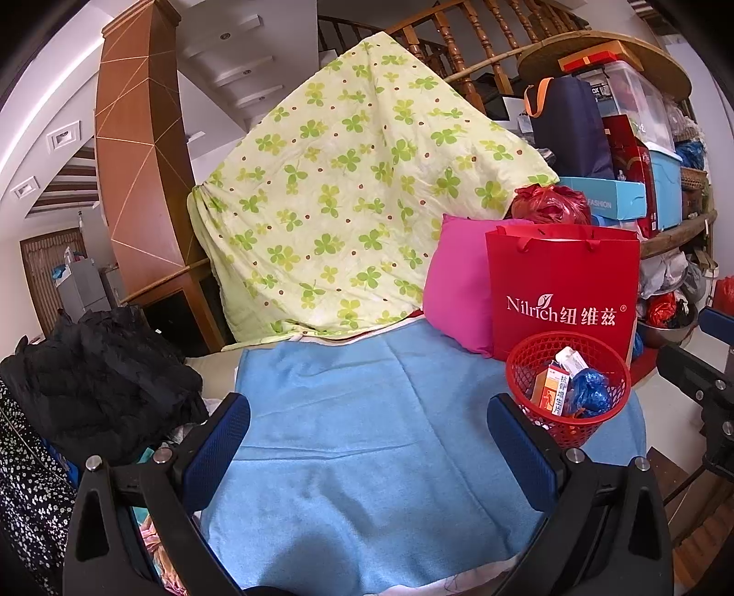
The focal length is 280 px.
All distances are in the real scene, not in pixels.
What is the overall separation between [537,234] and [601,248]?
18.9 cm

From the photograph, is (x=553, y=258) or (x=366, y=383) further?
(x=366, y=383)

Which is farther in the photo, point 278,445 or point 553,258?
point 278,445

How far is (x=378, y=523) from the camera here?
0.354 meters

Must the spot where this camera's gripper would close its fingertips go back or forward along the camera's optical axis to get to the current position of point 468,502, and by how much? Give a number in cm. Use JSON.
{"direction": "forward", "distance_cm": 21.4}

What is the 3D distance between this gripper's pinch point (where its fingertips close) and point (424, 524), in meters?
0.358

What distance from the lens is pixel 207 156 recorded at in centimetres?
336.8

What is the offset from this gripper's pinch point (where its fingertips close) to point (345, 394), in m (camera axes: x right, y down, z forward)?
(-0.055, 0.172, 0.574)

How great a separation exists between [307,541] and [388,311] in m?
0.868

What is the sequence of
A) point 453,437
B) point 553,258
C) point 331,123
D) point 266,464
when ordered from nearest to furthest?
point 553,258, point 453,437, point 266,464, point 331,123

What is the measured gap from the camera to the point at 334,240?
1.163 m

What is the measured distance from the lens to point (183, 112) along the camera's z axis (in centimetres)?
215.7

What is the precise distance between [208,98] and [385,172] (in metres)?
2.812

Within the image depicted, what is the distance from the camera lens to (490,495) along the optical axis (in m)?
0.343

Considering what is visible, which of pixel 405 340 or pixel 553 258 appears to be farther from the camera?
pixel 405 340

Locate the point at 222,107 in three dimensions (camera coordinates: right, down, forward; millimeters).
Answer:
(-1823, -2625, 2478)

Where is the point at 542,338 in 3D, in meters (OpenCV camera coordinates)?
(0.338, 0.046, 0.466)

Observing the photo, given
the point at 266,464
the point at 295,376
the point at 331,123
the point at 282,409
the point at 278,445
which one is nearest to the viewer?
the point at 266,464

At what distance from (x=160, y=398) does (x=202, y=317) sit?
53.5cm

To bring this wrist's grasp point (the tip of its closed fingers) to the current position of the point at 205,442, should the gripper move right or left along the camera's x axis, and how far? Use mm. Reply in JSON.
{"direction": "left", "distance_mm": 54}

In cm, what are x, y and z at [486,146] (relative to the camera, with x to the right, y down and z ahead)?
(37.3, -52.7, 70.7)

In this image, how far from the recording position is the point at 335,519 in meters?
0.375

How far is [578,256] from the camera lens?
0.378 m

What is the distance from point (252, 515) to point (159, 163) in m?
1.252

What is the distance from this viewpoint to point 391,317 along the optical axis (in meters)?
1.089

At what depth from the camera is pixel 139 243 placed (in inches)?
34.57

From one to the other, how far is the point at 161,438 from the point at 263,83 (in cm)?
397.6
